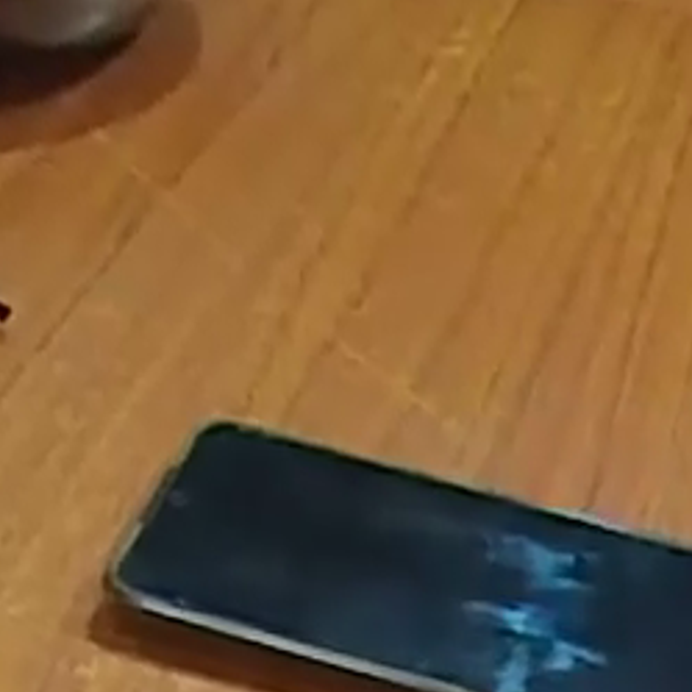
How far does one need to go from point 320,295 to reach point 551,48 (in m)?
0.218

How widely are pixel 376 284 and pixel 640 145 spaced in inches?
5.77

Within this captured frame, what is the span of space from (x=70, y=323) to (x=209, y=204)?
0.083 metres

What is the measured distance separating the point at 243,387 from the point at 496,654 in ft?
0.431

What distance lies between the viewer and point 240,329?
1.685ft

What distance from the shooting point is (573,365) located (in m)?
0.508

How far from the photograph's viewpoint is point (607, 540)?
1.416 ft

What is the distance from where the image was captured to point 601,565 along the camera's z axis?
16.63 inches

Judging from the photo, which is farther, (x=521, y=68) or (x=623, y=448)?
(x=521, y=68)

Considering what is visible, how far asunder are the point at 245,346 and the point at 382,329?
0.041 m

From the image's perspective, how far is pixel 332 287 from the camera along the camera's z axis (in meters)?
0.531

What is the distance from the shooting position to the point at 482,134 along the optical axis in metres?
0.646

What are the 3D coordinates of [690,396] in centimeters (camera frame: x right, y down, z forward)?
(10.0, 1.5, 50.2)

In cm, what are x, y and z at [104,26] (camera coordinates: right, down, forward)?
(-9.0, -11.8, 64.7)

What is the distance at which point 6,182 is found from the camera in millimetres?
577

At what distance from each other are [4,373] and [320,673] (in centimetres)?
14.5

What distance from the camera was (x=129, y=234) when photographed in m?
0.554

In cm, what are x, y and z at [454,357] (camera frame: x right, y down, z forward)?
(3.2, 0.3, 50.4)

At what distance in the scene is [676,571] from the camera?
42.4 cm
